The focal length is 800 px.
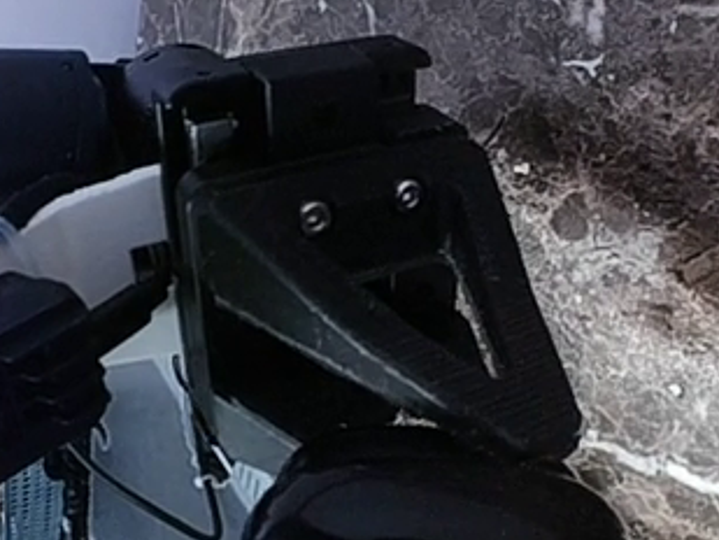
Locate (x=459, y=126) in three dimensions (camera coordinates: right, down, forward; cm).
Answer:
(2.3, -3.2, 17.9)

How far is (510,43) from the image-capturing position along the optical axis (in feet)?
0.919

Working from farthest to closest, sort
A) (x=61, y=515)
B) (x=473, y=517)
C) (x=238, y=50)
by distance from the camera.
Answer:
(x=61, y=515) → (x=238, y=50) → (x=473, y=517)

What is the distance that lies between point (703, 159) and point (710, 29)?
0.037 metres

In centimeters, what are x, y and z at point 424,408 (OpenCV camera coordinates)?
(1.1, 2.2, 12.8)

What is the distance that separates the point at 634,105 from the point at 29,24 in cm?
56.1

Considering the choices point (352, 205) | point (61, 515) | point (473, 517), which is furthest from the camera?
point (61, 515)

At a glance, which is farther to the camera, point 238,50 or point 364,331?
point 238,50

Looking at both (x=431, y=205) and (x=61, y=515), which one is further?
(x=61, y=515)

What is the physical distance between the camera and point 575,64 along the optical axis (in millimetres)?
255

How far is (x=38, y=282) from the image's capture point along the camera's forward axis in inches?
6.09

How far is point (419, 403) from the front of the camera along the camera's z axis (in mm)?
129

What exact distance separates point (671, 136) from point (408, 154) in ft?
0.337

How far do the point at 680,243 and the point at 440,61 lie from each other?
0.133m

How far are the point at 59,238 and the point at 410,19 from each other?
0.209 meters

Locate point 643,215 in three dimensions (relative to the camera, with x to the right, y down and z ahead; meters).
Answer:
(0.088, -0.017, 0.236)

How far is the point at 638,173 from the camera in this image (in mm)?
237

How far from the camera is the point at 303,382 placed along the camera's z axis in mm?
173

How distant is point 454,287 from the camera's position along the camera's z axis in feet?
0.561

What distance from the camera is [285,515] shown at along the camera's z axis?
0.315 feet

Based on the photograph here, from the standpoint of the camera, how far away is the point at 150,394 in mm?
644

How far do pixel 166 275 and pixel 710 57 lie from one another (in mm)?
162
